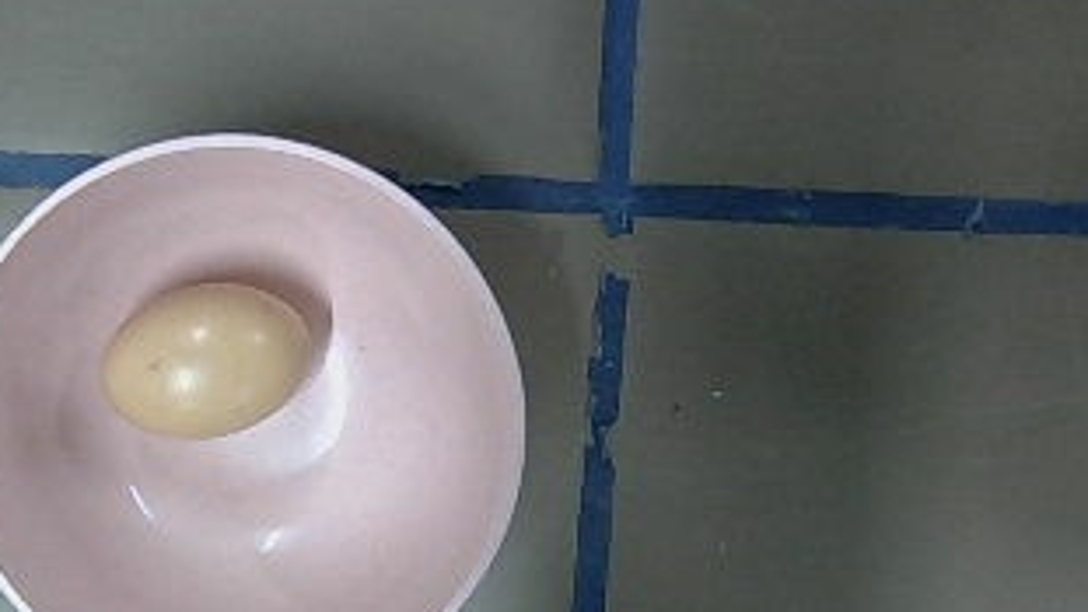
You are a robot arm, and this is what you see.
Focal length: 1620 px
(1) Check whether the tan egg near (208, 361) measures more than 92 mm from side to side. (yes/no)
Solution: No
(2) What's the depth to the tan egg near (208, 361) (millimetres)?
Solution: 442 mm
